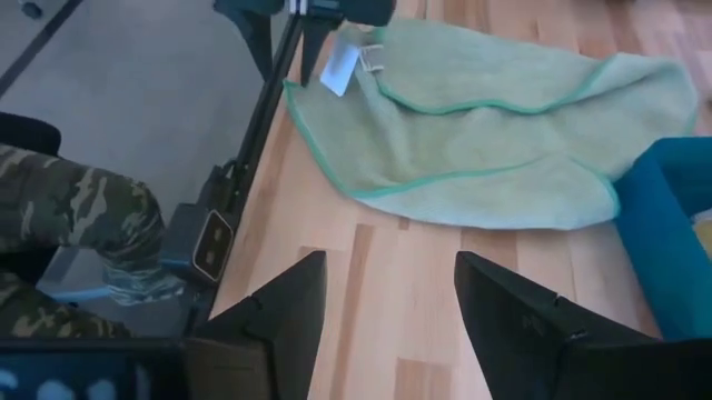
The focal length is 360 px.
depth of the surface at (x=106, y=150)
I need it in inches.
Around 51.4 in
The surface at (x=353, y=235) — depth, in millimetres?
Around 302 mm
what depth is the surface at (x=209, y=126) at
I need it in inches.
Around 52.7 in
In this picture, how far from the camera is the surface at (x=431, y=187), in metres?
Around 0.321 m
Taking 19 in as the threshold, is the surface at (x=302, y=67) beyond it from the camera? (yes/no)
No
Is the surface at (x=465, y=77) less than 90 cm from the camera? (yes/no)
Yes
